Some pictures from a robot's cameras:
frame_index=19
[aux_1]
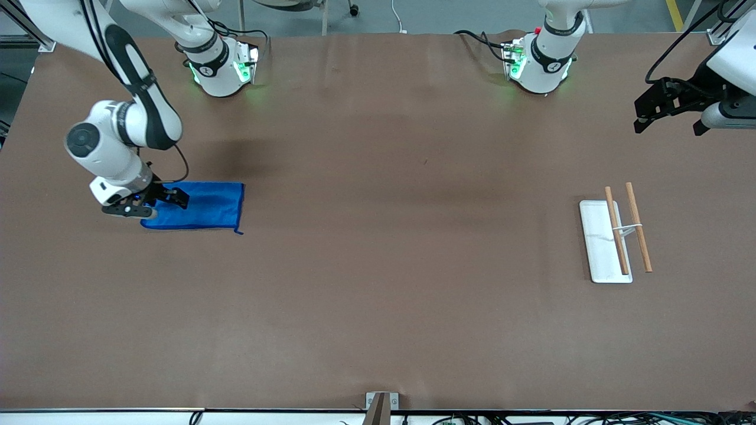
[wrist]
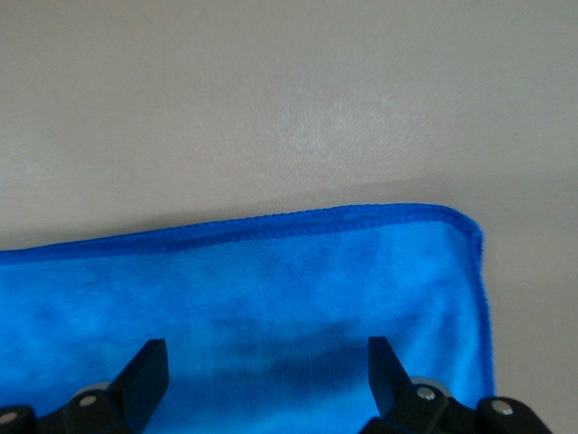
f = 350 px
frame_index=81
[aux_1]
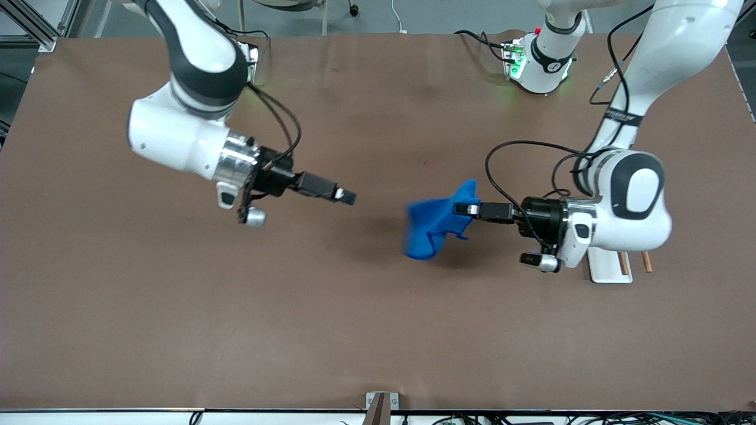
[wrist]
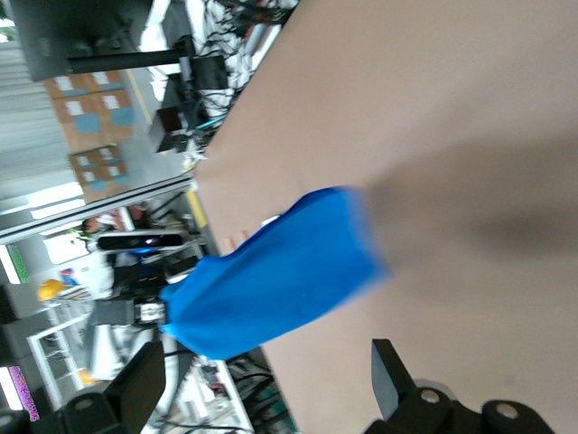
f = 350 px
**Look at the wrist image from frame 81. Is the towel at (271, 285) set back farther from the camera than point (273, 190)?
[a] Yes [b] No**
[b]

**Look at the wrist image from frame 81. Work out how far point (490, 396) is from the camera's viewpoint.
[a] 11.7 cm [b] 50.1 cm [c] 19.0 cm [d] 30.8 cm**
[b]

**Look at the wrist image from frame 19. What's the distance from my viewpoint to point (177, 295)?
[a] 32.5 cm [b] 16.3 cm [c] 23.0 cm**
[b]

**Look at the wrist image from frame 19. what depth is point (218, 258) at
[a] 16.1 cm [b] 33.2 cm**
[a]

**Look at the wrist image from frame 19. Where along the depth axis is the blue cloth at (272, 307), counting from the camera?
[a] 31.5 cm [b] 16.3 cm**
[b]

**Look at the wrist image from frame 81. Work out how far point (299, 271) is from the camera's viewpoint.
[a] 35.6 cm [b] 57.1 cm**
[a]

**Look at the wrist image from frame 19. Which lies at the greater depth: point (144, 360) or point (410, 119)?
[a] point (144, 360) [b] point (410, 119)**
[b]

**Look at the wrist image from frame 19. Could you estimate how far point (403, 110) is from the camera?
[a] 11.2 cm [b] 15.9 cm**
[b]

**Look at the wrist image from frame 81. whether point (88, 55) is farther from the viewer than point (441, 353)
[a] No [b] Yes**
[b]

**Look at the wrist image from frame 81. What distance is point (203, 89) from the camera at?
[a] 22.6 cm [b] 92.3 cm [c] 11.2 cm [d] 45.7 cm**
[b]

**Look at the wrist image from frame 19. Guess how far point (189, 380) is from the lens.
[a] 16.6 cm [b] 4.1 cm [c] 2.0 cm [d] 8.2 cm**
[a]

